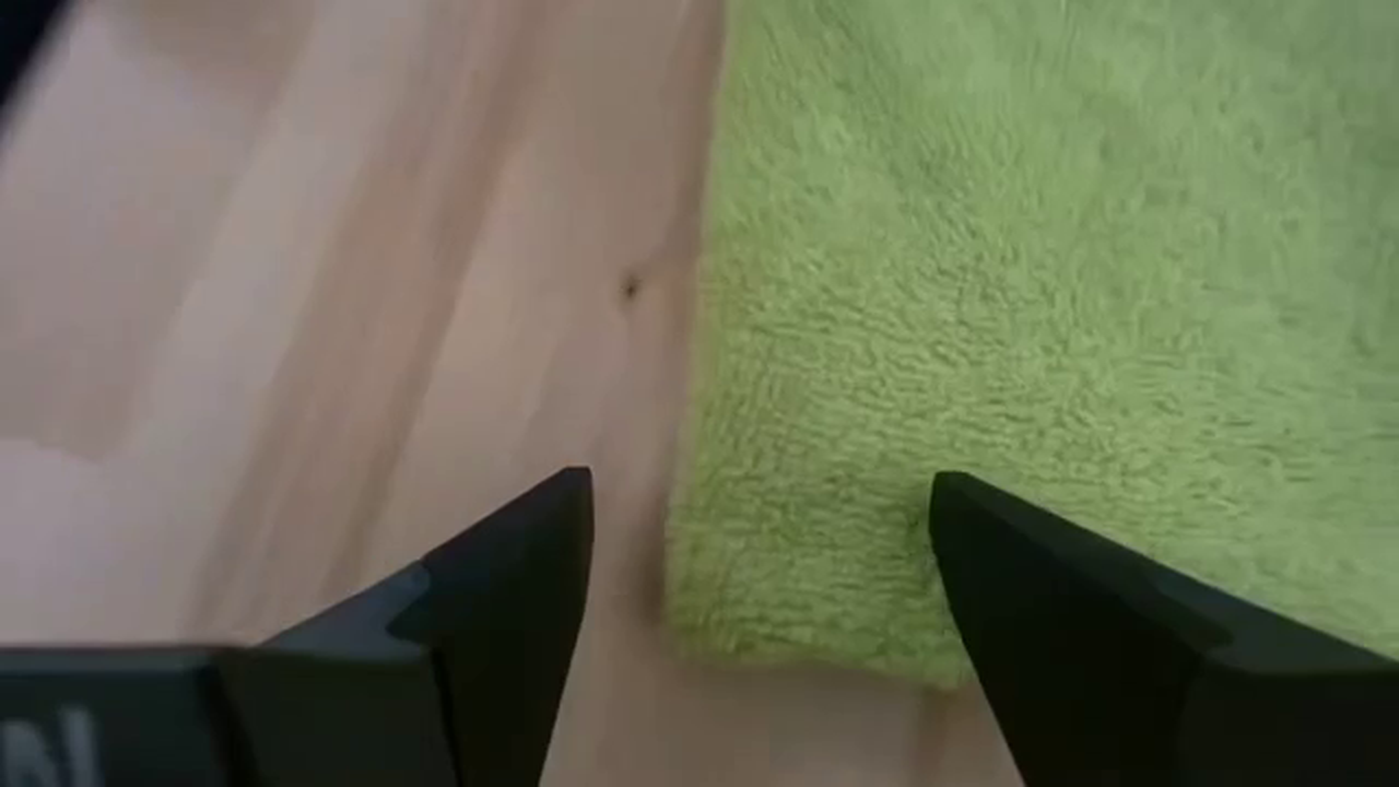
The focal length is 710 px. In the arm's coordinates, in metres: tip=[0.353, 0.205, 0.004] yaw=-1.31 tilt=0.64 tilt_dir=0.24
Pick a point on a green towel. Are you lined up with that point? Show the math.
Green towel: pixel (1052, 276)
Spot straight below the gripper: (769, 518)
Error right in the picture ≈ 0.049 m
Error up in the picture ≈ 0.041 m
Picture right, in the arm's axes = (cos(yaw), sin(yaw)) = (cos(-1.31), sin(-1.31)) = (0.258, -0.966)
Picture up, in the arm's axes = (-sin(yaw), cos(yaw)) = (0.966, 0.258)
Move = error right · picture right + error up · picture up = 0.049 · (0.258, -0.966) + 0.041 · (0.966, 0.258) = (0.052, -0.037) m
Goal = tip + move = (0.353, 0.205) + (0.052, -0.037) = (0.405, 0.168) m
Length of the move = √(0.052² + (-0.037)²) = 0.064 m
Lined up (within 0.02 m)? 0.064 ≥ 0.02, so no
